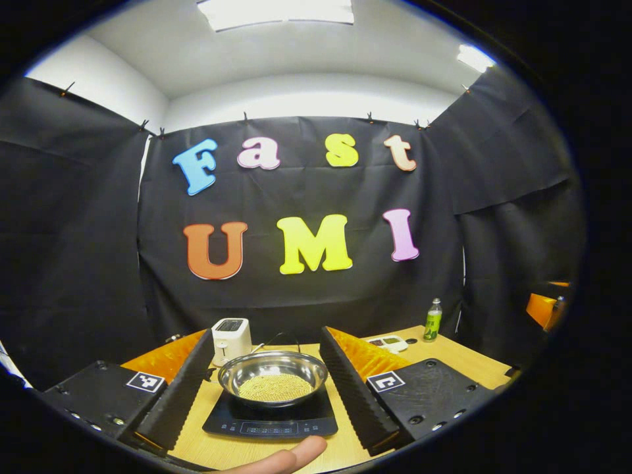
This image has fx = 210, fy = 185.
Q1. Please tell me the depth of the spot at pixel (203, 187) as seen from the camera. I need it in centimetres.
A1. 98.2

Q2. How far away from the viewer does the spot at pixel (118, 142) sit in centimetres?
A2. 68.3

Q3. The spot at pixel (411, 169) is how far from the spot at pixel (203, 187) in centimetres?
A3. 121.4

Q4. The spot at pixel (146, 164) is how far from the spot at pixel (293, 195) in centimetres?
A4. 96.1

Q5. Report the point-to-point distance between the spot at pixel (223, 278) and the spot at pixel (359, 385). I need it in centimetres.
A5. 96.5

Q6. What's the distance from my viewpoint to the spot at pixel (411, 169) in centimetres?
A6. 114.0

